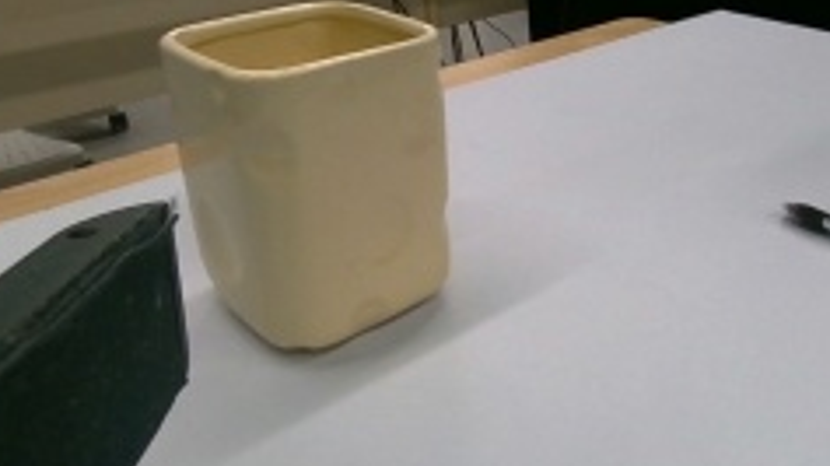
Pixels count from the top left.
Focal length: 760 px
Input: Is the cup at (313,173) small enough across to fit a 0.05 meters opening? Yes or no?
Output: no
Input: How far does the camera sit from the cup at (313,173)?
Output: Close to 9.6 inches.
